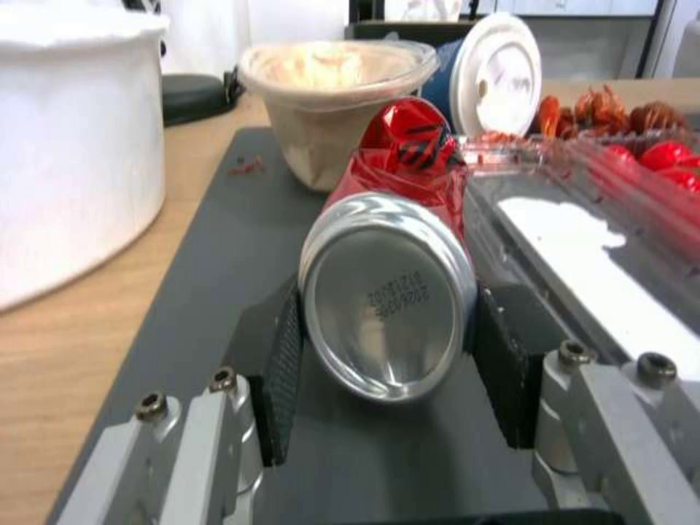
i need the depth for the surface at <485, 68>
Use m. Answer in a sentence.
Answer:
The distance between the lens and the surface at <485, 68> is 0.288 m.
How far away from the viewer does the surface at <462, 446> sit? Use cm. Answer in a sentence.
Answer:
The distance between the lens and the surface at <462, 446> is 12.0 cm.
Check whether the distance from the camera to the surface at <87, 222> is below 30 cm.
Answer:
Yes.
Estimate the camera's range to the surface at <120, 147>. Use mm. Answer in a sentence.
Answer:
The surface at <120, 147> is at a depth of 190 mm.
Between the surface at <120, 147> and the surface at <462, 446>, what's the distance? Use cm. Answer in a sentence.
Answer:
Measured point to point, the surface at <120, 147> and the surface at <462, 446> are 19.7 cm apart.
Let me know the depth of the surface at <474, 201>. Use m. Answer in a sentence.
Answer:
Looking through the camera, the surface at <474, 201> is about 0.231 m away.
